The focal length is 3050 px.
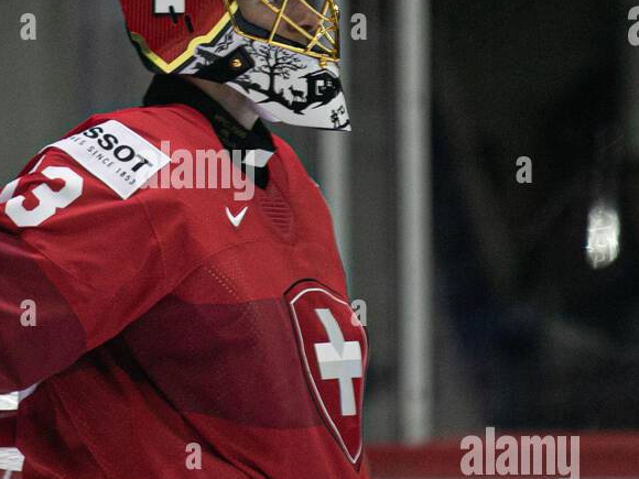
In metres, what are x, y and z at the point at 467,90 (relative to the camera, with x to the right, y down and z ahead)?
(0.43, -0.43, 8.94)

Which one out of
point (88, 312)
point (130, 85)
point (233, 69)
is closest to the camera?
point (88, 312)

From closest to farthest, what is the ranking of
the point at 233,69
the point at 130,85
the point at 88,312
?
the point at 88,312, the point at 233,69, the point at 130,85

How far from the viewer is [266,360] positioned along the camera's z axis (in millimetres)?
3189

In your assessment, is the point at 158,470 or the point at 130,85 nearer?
the point at 158,470

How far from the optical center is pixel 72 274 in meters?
2.87

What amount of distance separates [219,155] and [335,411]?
1.03ft

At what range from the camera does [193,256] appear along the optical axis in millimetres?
3093

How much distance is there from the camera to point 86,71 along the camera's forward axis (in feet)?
28.1

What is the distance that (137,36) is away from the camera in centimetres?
366

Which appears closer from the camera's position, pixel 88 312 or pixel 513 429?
pixel 88 312

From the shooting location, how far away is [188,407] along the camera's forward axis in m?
3.15

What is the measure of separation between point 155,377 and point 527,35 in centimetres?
598

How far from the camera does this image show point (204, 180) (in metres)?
3.21

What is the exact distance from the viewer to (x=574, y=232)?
889 centimetres

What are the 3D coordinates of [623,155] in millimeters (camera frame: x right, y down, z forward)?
(886, -245, 8964)

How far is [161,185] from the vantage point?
3064 millimetres

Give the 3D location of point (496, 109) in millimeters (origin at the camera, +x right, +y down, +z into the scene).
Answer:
(517, -380, 8956)

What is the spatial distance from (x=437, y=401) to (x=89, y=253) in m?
5.76

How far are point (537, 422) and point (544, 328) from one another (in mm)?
304

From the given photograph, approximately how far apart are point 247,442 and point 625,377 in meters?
5.64

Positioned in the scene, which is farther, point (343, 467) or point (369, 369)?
point (369, 369)

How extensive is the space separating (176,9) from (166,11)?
0.05ft
